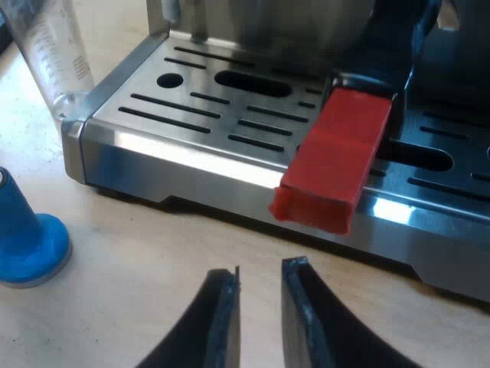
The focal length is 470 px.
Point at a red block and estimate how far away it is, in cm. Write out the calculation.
Position in the image: (333, 165)
Endpoints: (303, 141), (370, 167)
Size in pixels = sqrt((370 - 303)**2 + (167 - 141)**2) = 72 px
Physical size ~ 2.1 cm
Distance = focal length * physical size / size in pixels = 470 * 2.1 / 72 = 13.7 cm
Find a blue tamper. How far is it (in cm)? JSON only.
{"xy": [27, 238], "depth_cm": 27.7}
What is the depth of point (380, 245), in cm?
26.4
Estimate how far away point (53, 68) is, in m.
0.358
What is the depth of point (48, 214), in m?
0.327
